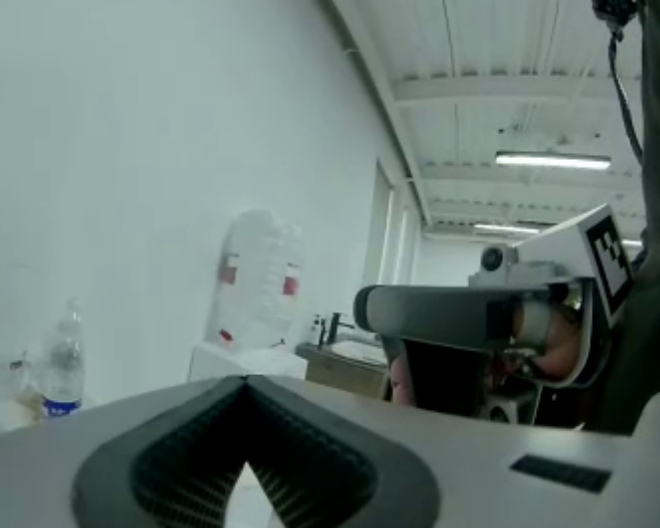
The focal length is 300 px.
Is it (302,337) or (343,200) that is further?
(343,200)

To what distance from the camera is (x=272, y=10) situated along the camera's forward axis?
1.06 metres

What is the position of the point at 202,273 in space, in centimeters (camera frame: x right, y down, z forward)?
(-41.0, 3.8, 91.7)

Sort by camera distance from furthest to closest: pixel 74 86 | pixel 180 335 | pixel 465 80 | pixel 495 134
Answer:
pixel 495 134 → pixel 465 80 → pixel 180 335 → pixel 74 86

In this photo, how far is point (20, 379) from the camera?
0.37 meters

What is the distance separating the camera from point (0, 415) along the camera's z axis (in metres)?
0.30

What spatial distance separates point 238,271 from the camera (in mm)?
936

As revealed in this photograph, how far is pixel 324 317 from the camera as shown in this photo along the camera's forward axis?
1.93m

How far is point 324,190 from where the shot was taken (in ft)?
5.68

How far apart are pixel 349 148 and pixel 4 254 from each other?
2.04 meters

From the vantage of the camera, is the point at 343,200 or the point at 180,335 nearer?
the point at 180,335

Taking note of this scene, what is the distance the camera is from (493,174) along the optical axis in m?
3.88

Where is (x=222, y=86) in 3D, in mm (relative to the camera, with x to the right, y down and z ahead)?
(-340, -609, 869)

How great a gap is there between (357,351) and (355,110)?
1.69 m

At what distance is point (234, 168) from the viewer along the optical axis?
0.99m

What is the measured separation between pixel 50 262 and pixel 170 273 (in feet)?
1.16

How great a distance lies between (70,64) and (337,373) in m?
1.65

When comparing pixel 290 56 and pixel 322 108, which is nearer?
pixel 290 56

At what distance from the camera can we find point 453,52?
6.652 ft

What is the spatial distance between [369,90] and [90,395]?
9.356 ft

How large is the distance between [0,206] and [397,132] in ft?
10.52

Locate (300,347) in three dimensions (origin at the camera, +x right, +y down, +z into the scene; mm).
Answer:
(-151, 458, 1631)

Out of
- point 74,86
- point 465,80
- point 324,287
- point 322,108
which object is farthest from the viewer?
point 465,80
